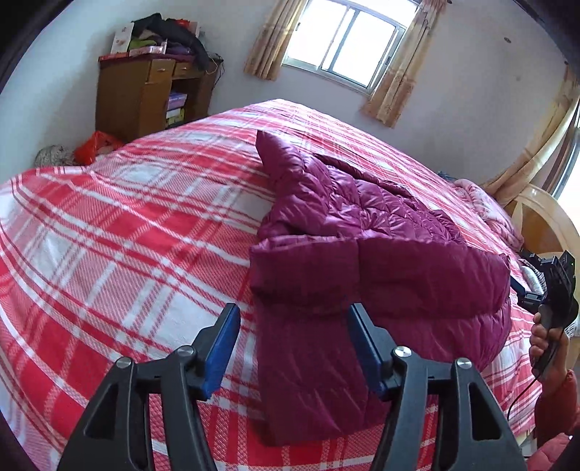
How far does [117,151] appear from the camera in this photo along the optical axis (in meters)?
0.24

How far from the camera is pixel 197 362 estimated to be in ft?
0.22

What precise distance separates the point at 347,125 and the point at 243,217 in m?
1.21

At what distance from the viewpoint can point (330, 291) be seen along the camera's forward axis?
0.16 metres

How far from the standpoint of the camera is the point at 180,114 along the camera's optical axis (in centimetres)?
149.7

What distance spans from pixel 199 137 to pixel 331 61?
2.08m

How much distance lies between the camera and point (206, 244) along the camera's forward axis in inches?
7.46

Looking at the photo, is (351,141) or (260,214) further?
(351,141)

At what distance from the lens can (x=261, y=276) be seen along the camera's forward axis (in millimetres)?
163

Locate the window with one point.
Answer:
(344, 40)

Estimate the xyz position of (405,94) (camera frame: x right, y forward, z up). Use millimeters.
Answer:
(1044, 1500, 1449)

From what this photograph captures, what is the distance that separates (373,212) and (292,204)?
0.408ft

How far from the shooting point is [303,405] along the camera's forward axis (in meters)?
0.11

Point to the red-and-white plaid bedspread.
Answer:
[119,231]

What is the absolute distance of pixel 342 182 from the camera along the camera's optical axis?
29.6cm

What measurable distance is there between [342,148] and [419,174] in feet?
1.83

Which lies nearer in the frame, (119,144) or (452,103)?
(119,144)

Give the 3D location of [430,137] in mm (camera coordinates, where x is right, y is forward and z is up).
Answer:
(1429, 1770, 1170)

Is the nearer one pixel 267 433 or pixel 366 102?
pixel 267 433
